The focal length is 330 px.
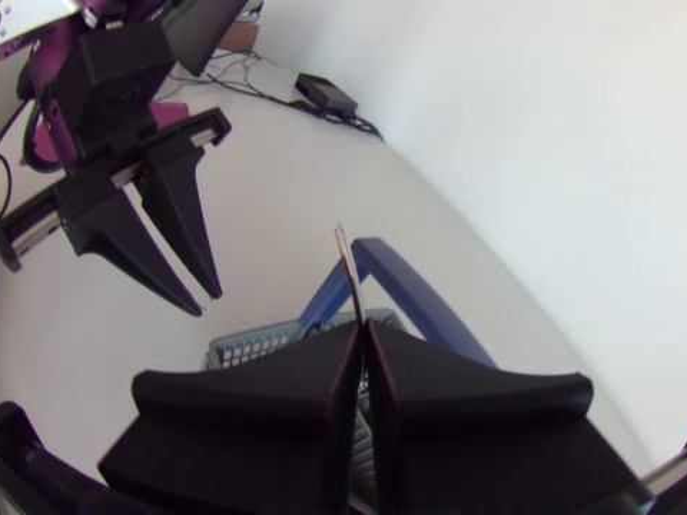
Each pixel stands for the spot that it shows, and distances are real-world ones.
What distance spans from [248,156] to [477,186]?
1.686 feet

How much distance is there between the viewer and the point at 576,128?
49.4 centimetres

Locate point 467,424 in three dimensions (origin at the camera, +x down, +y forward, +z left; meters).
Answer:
(0.024, 0.040, -0.017)

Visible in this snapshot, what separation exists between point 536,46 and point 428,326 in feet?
2.448

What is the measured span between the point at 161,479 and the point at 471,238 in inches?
29.16

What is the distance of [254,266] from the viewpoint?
398 millimetres

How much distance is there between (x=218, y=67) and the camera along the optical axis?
3.003 ft

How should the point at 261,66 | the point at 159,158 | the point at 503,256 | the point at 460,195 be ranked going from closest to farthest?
1. the point at 159,158
2. the point at 503,256
3. the point at 460,195
4. the point at 261,66

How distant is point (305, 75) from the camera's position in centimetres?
100.2

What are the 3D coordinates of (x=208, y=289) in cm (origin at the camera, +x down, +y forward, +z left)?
(1.8, 16.4, 7.3)

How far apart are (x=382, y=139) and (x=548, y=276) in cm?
61.9

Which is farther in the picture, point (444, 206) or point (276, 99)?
point (276, 99)

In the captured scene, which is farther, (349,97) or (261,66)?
(261,66)

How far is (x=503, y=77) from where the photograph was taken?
0.603 meters

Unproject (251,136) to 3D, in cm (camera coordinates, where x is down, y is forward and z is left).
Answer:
(-25.5, 64.2, 20.0)

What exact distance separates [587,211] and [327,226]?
507 millimetres

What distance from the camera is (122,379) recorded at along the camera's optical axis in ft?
0.761

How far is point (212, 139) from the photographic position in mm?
190

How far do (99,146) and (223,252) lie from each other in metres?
0.284

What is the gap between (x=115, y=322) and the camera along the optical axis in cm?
26.6

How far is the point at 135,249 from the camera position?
0.128 m

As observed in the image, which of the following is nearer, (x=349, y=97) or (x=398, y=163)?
(x=398, y=163)

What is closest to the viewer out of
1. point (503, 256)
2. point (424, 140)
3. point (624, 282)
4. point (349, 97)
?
point (624, 282)
